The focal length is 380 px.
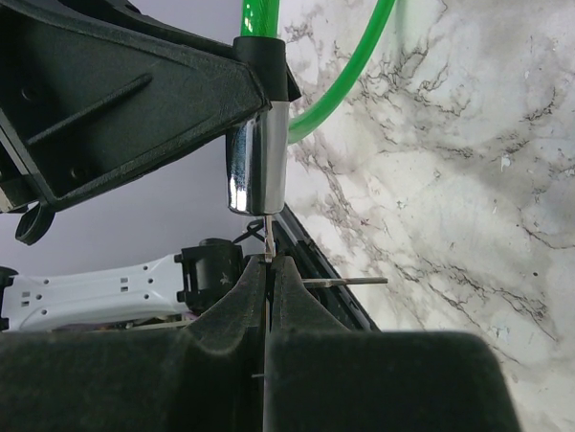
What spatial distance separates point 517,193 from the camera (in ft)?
0.638

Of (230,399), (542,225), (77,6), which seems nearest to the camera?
(230,399)

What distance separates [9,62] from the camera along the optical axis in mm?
123

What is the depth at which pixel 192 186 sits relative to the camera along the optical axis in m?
0.727

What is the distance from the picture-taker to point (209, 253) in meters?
0.458

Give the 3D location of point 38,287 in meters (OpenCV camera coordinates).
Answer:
(-0.279, 0.080, 0.419)

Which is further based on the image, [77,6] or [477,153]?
[477,153]

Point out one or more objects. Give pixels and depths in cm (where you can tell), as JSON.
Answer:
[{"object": "chrome lock barrel", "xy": [258, 163], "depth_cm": 12.4}, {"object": "thin silver key", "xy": [268, 238]}]

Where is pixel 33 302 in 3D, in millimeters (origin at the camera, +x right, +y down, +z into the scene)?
(-279, 95, 411)

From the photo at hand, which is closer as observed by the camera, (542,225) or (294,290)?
(294,290)

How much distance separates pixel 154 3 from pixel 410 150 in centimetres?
50.0

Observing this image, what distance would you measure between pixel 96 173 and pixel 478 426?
0.448ft

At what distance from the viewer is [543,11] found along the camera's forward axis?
17.6 centimetres

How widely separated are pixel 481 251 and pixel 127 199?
0.633 m

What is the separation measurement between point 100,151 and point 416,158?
212mm

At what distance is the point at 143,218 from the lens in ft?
2.379

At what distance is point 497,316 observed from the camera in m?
0.211

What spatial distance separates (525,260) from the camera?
0.630ft
